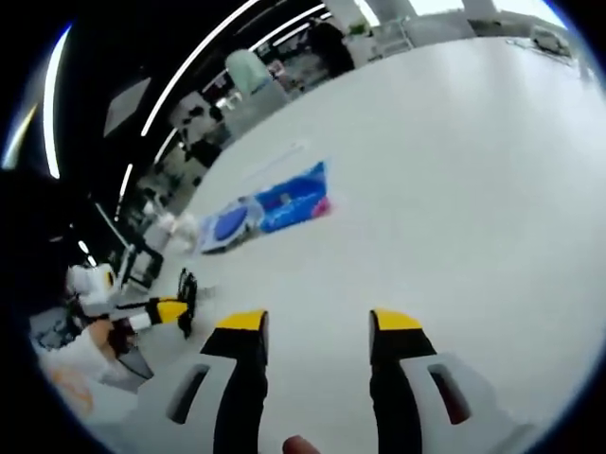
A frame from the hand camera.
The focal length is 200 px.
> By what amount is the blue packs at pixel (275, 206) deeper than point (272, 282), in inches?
3.0 inches
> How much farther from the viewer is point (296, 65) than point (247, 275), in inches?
80.3 inches
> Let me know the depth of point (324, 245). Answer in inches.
9.0 inches
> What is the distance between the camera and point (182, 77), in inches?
104.8 inches
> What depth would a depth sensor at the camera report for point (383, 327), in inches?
3.2 inches
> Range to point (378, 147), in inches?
11.0 inches
